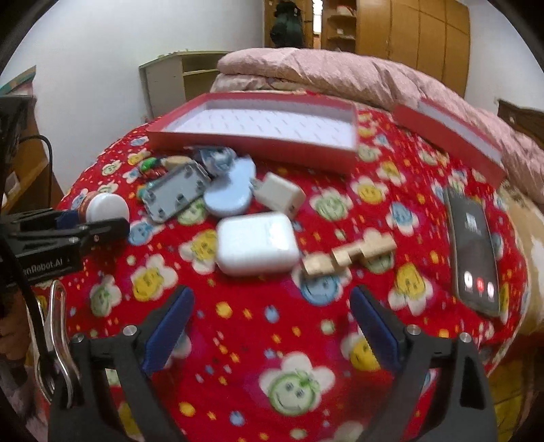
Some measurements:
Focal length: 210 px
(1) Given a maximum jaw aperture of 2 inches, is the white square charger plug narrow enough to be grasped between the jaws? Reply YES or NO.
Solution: YES
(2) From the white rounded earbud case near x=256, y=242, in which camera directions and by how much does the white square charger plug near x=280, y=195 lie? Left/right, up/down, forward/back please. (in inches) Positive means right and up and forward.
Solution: (0.6, 1.3, 0.9)
